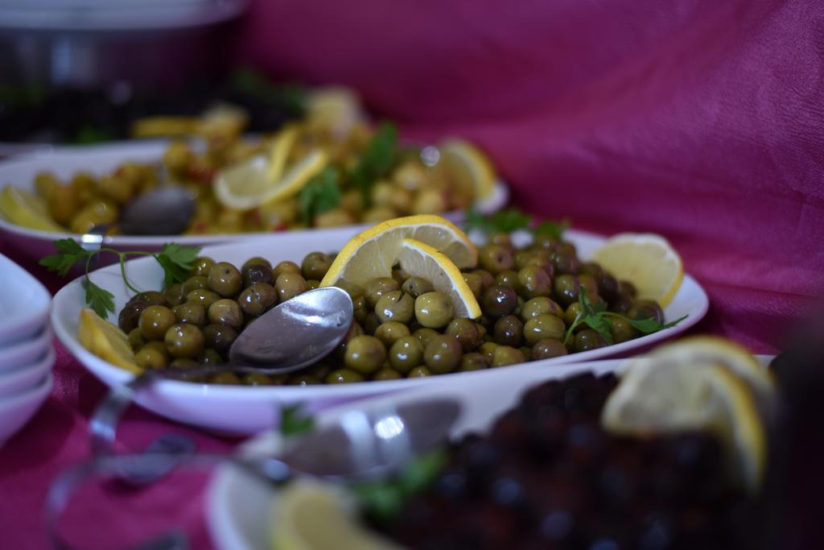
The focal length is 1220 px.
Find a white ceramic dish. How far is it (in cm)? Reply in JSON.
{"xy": [319, 397], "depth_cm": 53.1}
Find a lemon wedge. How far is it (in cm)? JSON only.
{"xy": [691, 407], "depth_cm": 47.7}
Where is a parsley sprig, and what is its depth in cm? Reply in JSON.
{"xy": [102, 296], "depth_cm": 62.2}
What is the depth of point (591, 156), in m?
0.813
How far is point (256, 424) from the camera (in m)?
0.544
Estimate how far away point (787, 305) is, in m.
0.656
